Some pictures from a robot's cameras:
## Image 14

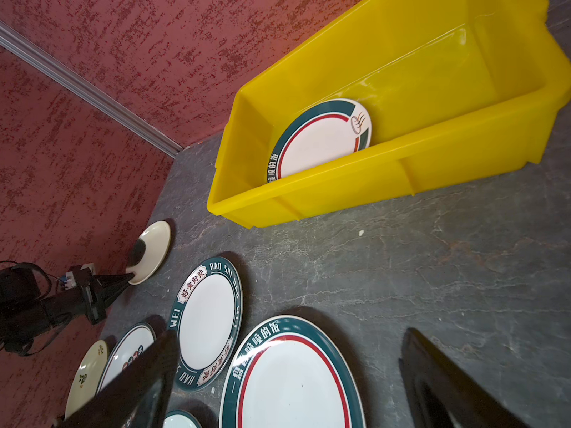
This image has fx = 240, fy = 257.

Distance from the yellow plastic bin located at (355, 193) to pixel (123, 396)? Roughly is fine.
around 10 inches
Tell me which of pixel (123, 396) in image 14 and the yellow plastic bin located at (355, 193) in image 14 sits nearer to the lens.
pixel (123, 396) in image 14
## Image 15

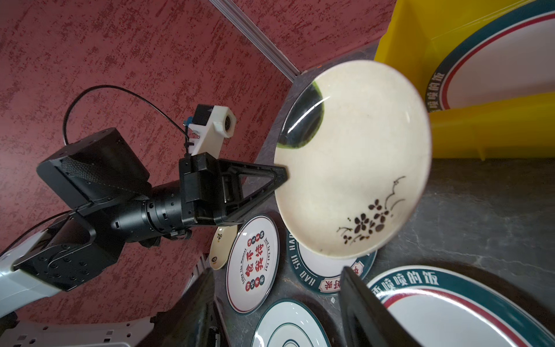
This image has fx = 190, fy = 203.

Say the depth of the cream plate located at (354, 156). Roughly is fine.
around 6 inches
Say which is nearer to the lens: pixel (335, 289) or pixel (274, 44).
pixel (335, 289)
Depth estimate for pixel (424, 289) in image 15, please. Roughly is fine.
around 8 inches
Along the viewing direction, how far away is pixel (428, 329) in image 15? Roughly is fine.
around 8 inches
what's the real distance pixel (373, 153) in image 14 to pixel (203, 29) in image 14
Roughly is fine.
around 17 inches
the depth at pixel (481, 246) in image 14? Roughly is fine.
around 9 inches
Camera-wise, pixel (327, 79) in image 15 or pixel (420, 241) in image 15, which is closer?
pixel (327, 79) in image 15
